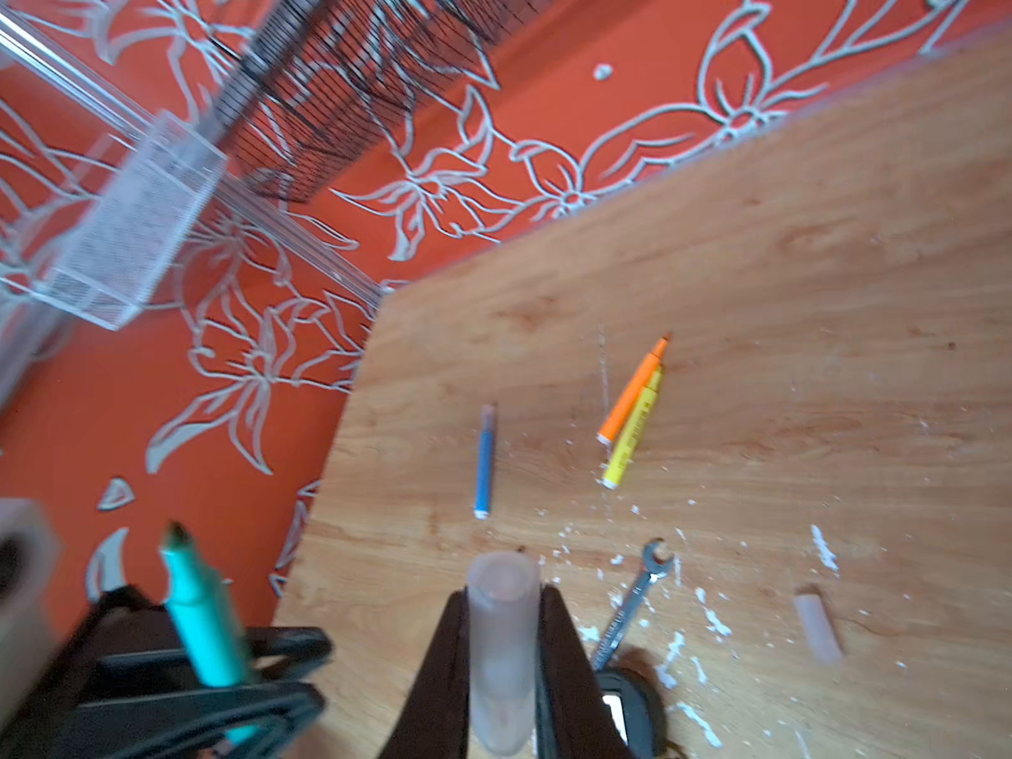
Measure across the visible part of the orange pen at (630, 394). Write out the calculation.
Physical span ≈ 12.5 cm
Edge pixels: (602, 442), (667, 332)
Span in pixels = √((667 − 602)² + (442 − 332)²) = 128 px
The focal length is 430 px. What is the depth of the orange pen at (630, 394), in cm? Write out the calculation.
Distance = focal length × physical span / span in pixels = 430 × 12.5 / 128 = 42.0 cm
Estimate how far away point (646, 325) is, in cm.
46.6
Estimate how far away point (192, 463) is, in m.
0.665
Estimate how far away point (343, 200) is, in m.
0.749
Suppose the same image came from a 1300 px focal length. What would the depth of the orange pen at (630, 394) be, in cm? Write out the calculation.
Distance = focal length × physical span / span in pixels = 1300 × 12.5 / 128 = 127.0 cm
